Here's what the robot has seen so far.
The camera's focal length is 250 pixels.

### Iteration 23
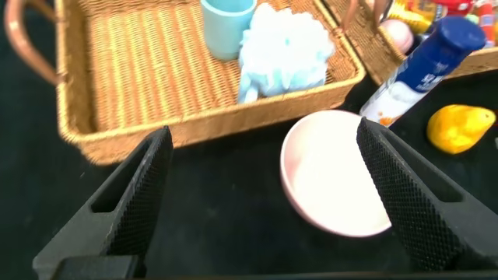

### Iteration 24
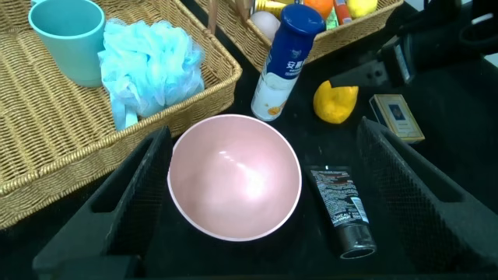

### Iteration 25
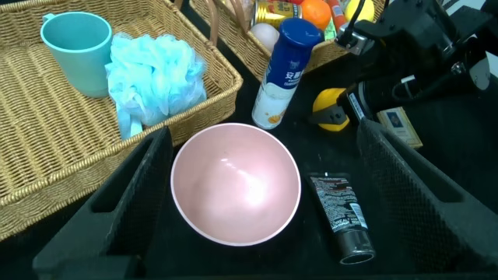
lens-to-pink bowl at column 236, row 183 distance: 34.6 cm
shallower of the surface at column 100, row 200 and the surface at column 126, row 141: The surface at column 100, row 200
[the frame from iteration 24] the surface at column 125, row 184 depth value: 8.6 cm
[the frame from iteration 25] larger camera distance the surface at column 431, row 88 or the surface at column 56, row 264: The surface at column 431, row 88
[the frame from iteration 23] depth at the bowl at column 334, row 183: 33.8 cm
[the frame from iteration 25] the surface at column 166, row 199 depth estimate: 32.8 cm
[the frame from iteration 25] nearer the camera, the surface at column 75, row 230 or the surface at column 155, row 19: The surface at column 75, row 230
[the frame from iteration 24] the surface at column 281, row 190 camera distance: 30.7 cm
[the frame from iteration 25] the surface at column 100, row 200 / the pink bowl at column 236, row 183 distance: 27.2 cm
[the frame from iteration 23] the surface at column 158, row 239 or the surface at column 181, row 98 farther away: The surface at column 181, row 98
